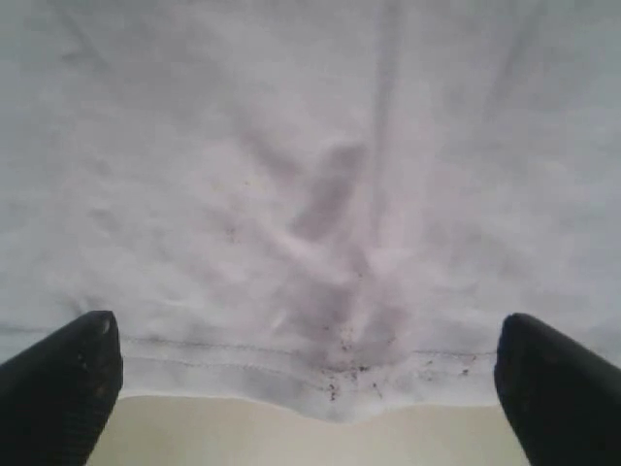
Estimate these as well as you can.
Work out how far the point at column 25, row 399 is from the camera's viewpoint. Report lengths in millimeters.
82 millimetres
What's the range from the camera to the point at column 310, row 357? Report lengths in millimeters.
175 millimetres
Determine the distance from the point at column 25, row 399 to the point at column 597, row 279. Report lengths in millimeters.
162 millimetres
